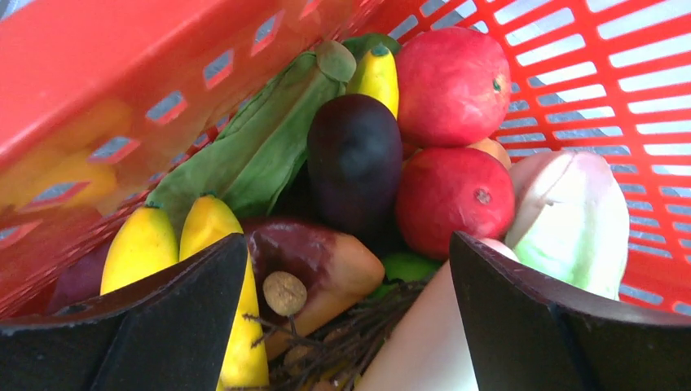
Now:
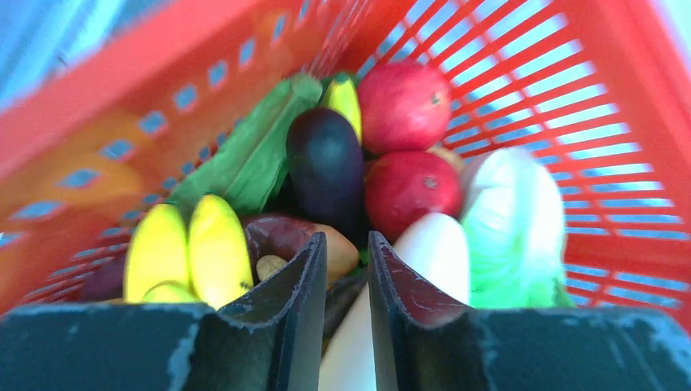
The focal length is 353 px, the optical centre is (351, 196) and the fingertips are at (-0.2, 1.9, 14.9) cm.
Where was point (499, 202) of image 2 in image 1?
[561, 223]
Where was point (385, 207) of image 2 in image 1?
[422, 220]
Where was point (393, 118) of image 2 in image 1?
[441, 106]
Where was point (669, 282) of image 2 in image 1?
out of view
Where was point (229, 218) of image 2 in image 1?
[230, 229]
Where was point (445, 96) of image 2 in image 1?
[507, 78]
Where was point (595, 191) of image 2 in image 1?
[670, 212]
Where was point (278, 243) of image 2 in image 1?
[289, 255]
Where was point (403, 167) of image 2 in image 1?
[450, 173]
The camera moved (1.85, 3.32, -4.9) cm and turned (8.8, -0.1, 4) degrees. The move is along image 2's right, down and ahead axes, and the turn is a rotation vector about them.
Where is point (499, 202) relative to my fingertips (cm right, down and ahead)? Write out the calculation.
Match in image 1: (561, 223)
Lens distortion: small
Corrected for the turn = (561, 223) rotated by (-8.8, 0.1, -4) degrees = (570, 263)
Parallax in x = 570 − 499 = 71 px
Pixels from centre = 570 − 351 = 219 px
Depth = (focal length × move right − pixels from centre × move ahead) / parallax = (353 × 1.85 − 219 × (-4.9)) / 71 = (653.05 − (-1073.1)) / 71 = 1726.15 / 71 = 24.3 cm
Right of the camera = (x − centre x) × depth / focal length = (499 − 351) × 24.3 / 353 = 10.2 cm
Down from the camera = (y − centre y) × depth / focal length = (202 − 196) × 24.3 / 353 = 0.4 cm
Offset = (right, down, depth) − fingertips = (10.2, 0.4, 24.3) − (-0.2, 1.9, 14.9) = (10.4, -1.5, 9.4) cm
Between the fingers? no
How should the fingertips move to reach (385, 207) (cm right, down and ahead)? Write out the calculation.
Match in image 1: (422, 220)
Lens distortion: small
Corrected for the turn = (422, 220) rotated by (-8.8, 0.1, -4) degrees = (428, 270)
Parallax in y = 270 − 207 = 63 px
Pixels from centre = 270 − 196 = 74 px
Depth = (focal length × move down − pixels from centre × move ahead) / parallax = (353 × 3.32 − 74 × (-4.9)) / 63 = (1171.96 − (-362.6)) / 63 = 1534.56 / 63 = 24.4 cm
Right of the camera = (x − centre x) × depth / focal length = (385 − 351) × 24.4 / 353 = 2.4 cm
Down from the camera = (y − centre y) × depth / focal length = (207 − 196) × 24.4 / 353 = 0.8 cm
Offset = (right, down, depth) − fingertips = (2.4, 0.8, 24.4) − (-0.2, 1.9, 14.9) = (2.6, -1.1, 9.5) cm
Between the fingers? no
